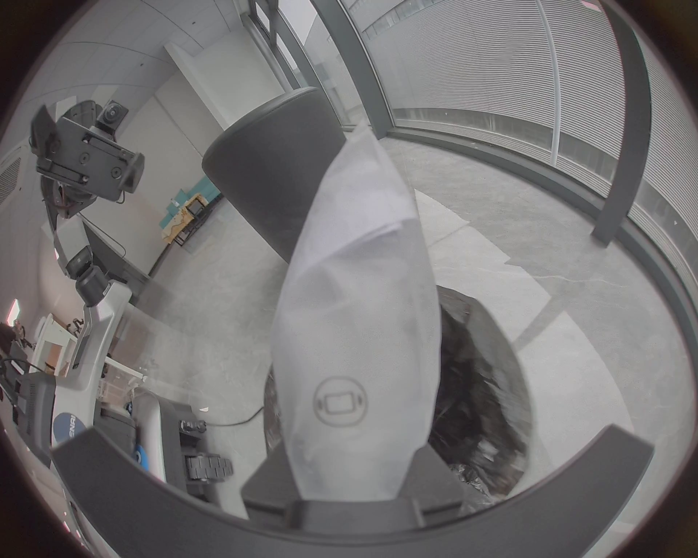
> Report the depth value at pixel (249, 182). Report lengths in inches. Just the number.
11.3
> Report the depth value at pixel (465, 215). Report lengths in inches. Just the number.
18.2
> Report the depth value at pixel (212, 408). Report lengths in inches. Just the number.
17.4
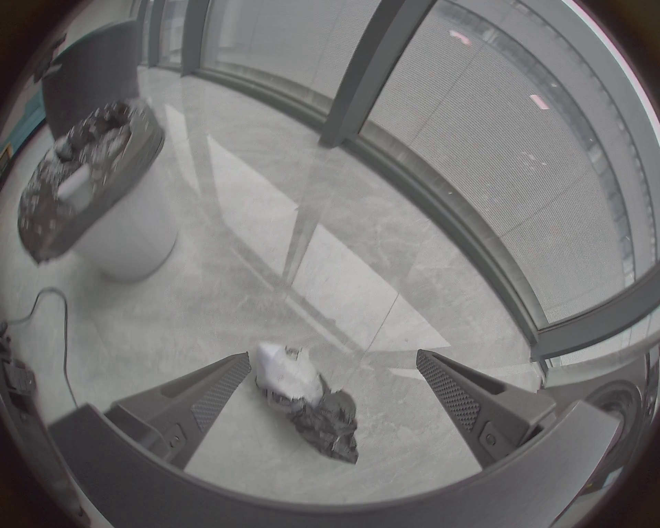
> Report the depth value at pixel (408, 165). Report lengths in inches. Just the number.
23.4
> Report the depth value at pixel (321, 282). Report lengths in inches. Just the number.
14.1
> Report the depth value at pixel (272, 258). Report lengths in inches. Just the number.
13.7
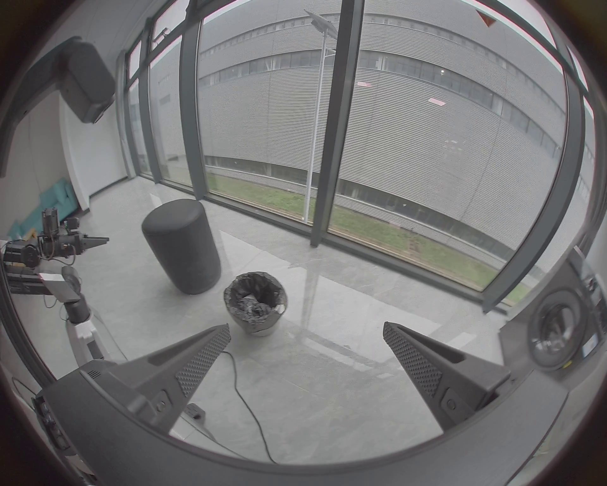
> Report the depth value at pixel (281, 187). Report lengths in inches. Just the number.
44.8
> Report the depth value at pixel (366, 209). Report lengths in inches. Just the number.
37.0
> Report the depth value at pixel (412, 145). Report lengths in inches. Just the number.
24.9
